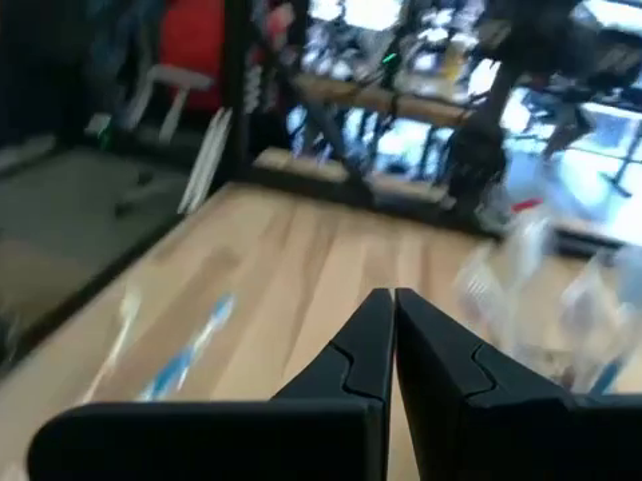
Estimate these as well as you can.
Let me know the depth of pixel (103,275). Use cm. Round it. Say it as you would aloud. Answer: forty-four centimetres
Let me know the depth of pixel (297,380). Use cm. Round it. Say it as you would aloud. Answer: six centimetres
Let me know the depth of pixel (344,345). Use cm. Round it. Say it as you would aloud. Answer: seven centimetres
